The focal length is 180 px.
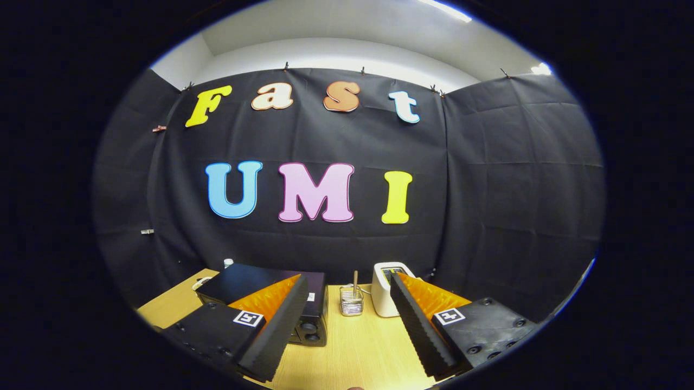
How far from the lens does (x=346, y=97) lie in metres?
0.844

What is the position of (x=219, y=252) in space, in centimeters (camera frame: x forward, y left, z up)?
(72.8, 71.3, -31.3)

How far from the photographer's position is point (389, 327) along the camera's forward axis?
1.343ft

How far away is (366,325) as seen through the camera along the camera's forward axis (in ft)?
1.419

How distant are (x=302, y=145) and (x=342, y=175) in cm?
26.5

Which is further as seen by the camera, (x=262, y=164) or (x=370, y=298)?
(x=262, y=164)

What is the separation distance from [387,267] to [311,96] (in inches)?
40.81

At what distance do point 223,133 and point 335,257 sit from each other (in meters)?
0.981

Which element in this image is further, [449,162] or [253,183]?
[449,162]

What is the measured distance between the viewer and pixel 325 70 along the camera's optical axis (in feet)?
2.614

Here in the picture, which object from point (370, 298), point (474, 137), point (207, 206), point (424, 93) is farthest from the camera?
point (424, 93)

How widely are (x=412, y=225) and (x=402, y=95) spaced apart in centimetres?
94.7

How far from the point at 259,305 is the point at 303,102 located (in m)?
1.011

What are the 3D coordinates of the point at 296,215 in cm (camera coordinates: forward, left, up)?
(82.6, 26.5, -7.2)

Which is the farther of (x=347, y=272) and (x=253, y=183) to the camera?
(x=347, y=272)

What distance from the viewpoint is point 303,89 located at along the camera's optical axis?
784mm

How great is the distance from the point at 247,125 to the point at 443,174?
1.195 metres

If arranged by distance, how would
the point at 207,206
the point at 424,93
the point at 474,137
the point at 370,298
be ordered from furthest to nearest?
the point at 424,93, the point at 474,137, the point at 207,206, the point at 370,298

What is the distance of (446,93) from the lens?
0.964 metres

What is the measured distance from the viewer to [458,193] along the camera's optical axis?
0.972 m

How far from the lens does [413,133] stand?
3.119ft

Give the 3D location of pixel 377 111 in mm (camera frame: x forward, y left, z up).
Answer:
(891, -145, 596)

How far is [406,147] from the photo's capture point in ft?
3.095
